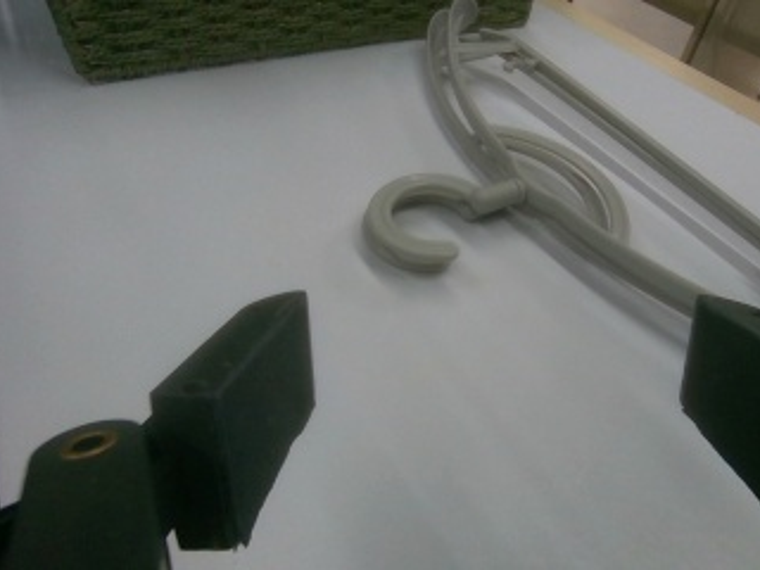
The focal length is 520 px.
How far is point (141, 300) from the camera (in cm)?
21.8
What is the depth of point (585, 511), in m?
0.179
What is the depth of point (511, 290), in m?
0.249
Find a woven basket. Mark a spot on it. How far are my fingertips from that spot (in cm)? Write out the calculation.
Where the fingertips would meet: pixel (491, 315), depth ~ 11.2 cm
Woven basket: pixel (131, 39), depth ~ 32.6 cm
Forward = object depth - fingertip depth = 32.6 - 11.2 = 21.4 cm
Right of the fingertips ~ -21.2 cm
Down from the fingertips ~ -16.3 cm
Distance = sqrt(forward**2 + right**2 + down**2) = sqrt(21.4**2 + (-21.2)**2 + (-16.3)**2) = 34.3 cm
